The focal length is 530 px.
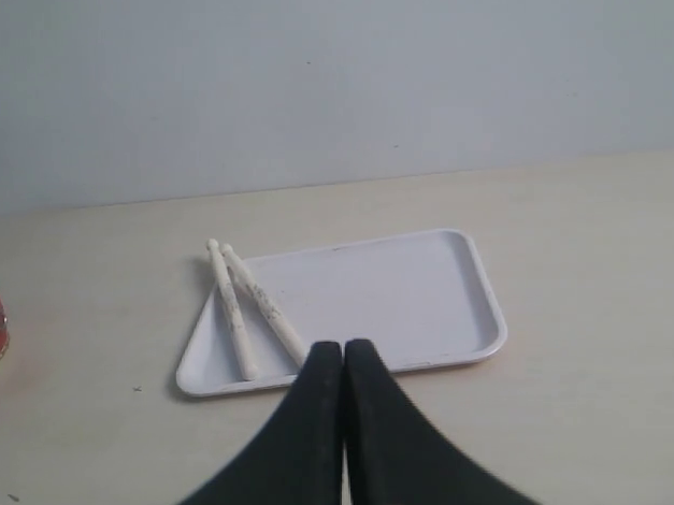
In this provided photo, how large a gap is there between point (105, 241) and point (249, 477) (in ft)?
2.346

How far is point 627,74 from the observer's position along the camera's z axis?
1.891 feet

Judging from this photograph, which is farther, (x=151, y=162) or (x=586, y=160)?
(x=151, y=162)

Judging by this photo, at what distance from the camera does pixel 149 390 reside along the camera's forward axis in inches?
17.36

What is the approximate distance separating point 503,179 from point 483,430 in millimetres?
372

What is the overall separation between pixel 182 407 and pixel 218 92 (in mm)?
430

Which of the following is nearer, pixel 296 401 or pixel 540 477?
pixel 296 401

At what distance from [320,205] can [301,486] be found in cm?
61.9

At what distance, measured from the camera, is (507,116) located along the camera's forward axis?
62.9 cm

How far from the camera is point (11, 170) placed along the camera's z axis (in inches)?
33.32

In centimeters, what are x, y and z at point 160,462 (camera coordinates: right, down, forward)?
(-12.2, 14.5, 37.4)

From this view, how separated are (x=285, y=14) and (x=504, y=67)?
0.260m

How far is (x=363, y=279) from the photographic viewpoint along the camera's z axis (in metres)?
0.507

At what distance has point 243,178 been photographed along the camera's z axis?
0.760 meters

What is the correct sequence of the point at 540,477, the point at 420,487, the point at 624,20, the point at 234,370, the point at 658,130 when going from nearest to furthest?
the point at 420,487 → the point at 540,477 → the point at 234,370 → the point at 624,20 → the point at 658,130

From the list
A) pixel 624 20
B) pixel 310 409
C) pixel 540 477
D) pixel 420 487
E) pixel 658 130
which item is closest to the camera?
pixel 420 487

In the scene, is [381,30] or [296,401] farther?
[381,30]

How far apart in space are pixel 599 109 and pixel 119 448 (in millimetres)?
588

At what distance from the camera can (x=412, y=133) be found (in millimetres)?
666

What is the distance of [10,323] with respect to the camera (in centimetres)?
57.9

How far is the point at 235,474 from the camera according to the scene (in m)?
0.070

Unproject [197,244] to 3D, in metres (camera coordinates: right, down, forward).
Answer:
(-0.173, -0.010, 0.655)

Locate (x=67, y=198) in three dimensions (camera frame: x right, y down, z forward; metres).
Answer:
(-0.434, -0.088, 0.854)
